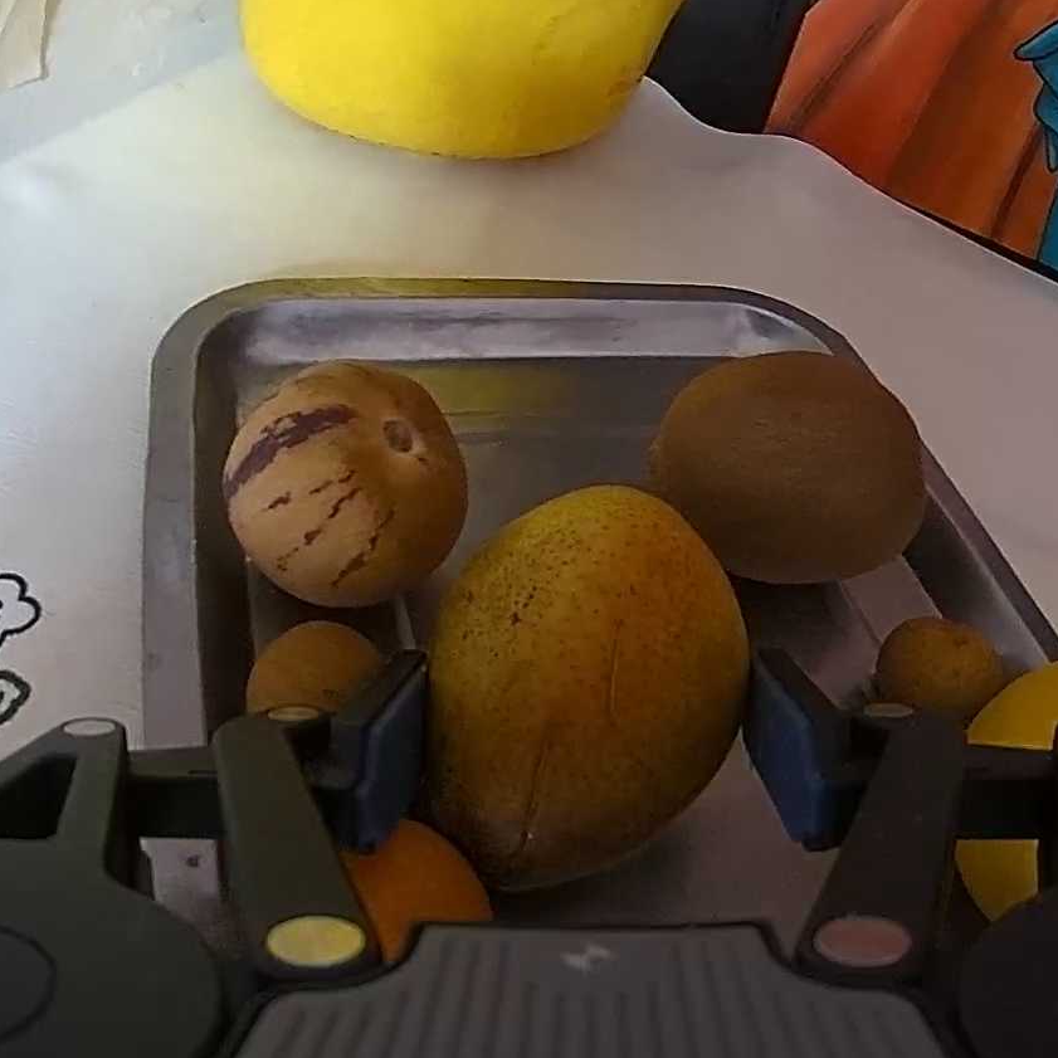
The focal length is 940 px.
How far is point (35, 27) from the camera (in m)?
0.275
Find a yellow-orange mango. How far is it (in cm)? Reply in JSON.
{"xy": [588, 679], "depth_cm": 12.6}
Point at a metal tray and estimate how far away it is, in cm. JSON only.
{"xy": [171, 529], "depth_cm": 17.5}
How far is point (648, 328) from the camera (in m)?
0.285
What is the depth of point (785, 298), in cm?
33.5
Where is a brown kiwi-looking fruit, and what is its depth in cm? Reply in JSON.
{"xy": [788, 467], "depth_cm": 20.1}
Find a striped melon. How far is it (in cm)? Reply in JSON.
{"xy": [342, 483], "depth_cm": 16.3}
